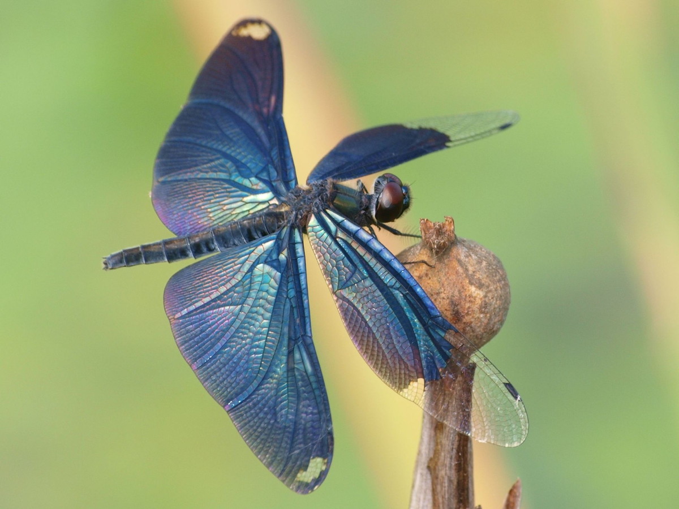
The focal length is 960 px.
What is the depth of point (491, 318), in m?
0.096
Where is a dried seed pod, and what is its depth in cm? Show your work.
Pixel: (460, 280)
Edges: (420, 221), (498, 329)
Apparent size = sqrt((498 - 420)**2 + (329 - 221)**2) = 133 px
Real size ~ 1.3 cm
Depth = focal length * real size / apparent size = 960 * 1.3 / 133 = 9.4 cm
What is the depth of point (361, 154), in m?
0.115
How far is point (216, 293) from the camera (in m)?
0.110
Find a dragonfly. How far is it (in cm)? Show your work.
Pixel: (267, 263)
Edges: (202, 70), (481, 440)
Apparent size = sqrt((481 - 202)**2 + (440 - 70)**2) = 463 px
Real size ~ 5.3 cm
Depth = focal length * real size / apparent size = 960 * 5.3 / 463 = 11.0 cm
